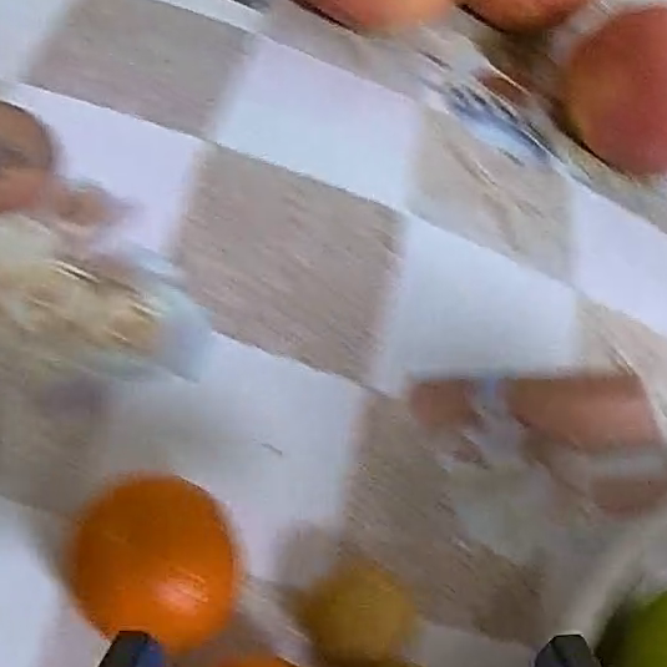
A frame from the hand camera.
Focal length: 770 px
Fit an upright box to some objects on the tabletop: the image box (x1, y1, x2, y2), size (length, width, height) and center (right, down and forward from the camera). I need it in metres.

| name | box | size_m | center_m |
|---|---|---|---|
| small brown round fruit | [297, 557, 419, 666] | [0.025, 0.023, 0.019] | [0.004, 0.069, 0.176] |

